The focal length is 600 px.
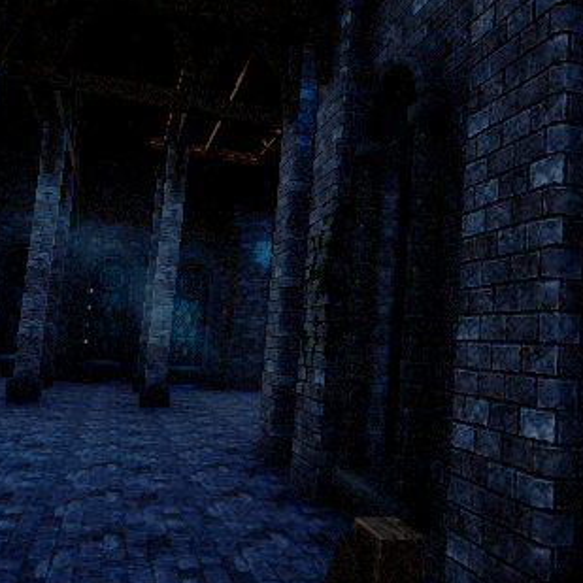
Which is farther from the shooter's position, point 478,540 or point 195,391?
point 195,391

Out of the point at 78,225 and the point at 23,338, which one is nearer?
the point at 23,338

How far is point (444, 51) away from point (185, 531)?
16.6 feet

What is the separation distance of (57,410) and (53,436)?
11.3ft

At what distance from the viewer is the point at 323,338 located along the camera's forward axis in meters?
7.16

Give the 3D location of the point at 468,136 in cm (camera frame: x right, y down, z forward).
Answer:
(131, -115, 446)

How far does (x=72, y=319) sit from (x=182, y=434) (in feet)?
40.7

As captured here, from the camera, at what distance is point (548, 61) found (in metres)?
3.67

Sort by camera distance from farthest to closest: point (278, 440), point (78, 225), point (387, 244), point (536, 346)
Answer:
1. point (78, 225)
2. point (278, 440)
3. point (387, 244)
4. point (536, 346)

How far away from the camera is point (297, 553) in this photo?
17.2 feet

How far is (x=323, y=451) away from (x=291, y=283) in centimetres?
297

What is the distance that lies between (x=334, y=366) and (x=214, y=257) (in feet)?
55.7

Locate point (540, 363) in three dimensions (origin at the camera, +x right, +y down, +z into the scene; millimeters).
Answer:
(1430, 412, 3475)

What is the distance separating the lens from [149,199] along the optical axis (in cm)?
2296

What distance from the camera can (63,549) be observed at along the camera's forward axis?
4918mm

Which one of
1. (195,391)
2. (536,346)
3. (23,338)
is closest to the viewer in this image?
(536,346)

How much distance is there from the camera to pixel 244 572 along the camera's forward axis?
186 inches

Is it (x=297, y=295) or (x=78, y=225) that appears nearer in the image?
(x=297, y=295)

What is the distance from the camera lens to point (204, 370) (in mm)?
22849

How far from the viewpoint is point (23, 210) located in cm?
2175

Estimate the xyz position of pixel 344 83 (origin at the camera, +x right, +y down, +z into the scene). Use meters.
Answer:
(0.64, -2.56, 7.41)

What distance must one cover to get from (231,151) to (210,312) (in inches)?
242

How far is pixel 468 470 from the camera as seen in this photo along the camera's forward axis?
405cm
